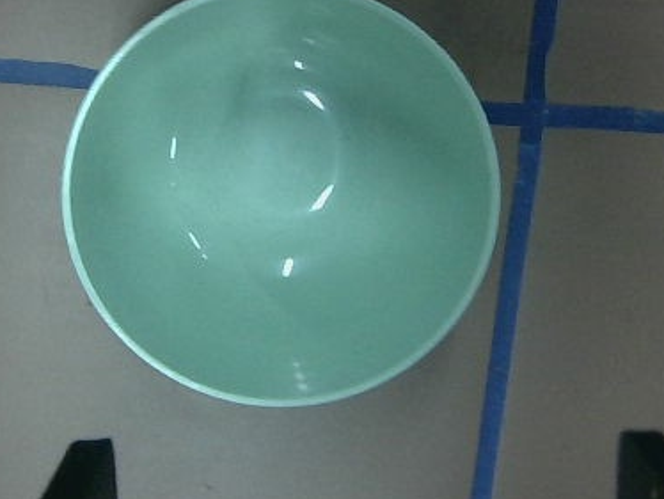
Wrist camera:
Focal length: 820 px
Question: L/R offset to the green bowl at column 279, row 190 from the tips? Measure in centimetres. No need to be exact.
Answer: left: 2

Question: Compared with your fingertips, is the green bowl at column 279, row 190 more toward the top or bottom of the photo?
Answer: top

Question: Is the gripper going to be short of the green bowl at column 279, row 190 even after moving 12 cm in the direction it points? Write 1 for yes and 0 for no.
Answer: 1

